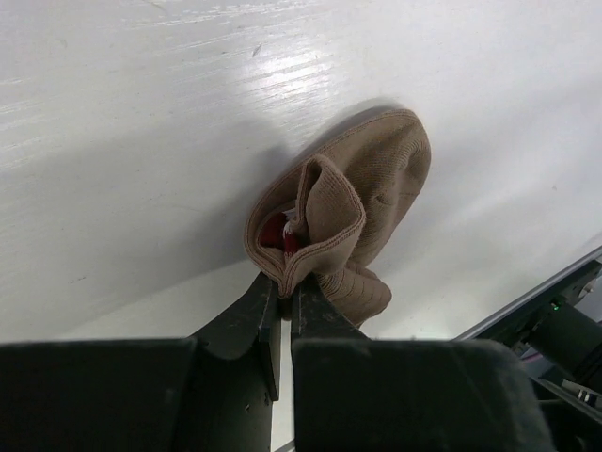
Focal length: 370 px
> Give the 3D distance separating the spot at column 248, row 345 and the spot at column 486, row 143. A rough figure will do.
18 centimetres
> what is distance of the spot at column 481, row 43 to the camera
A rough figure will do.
16 centimetres
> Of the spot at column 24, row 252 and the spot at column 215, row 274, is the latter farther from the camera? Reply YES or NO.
YES
